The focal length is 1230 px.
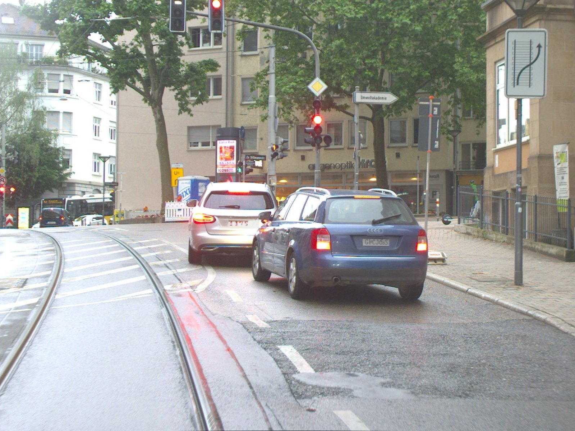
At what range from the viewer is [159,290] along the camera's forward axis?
54.8 feet

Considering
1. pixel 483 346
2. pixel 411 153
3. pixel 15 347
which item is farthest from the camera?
pixel 411 153

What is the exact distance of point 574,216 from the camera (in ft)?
89.9

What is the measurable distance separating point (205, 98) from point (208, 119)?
1319 millimetres

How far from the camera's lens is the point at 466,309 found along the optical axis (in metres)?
15.4

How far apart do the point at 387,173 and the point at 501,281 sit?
137 feet

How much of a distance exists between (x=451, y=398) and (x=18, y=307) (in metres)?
6.85

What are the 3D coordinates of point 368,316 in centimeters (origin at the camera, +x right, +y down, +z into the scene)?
(97, 119, 1464)

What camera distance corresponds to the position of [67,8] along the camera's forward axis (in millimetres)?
64901

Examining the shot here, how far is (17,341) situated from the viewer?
11416 mm

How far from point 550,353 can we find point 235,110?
62601 mm

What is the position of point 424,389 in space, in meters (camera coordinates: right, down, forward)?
(1.03, 1.30, 9.27)

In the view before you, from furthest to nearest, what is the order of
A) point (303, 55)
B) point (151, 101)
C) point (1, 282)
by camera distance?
point (151, 101), point (303, 55), point (1, 282)

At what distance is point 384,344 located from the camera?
457 inches

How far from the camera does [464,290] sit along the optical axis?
18.0 meters

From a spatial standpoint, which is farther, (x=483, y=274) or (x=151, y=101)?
(x=151, y=101)

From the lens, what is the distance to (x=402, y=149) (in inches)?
2668

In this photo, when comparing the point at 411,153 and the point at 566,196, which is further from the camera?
the point at 411,153

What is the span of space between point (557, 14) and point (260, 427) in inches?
849

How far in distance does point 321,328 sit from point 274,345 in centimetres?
158

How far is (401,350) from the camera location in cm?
1136

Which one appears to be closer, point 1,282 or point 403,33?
point 1,282

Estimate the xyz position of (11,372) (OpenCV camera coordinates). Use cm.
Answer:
(-217, 122, 965)
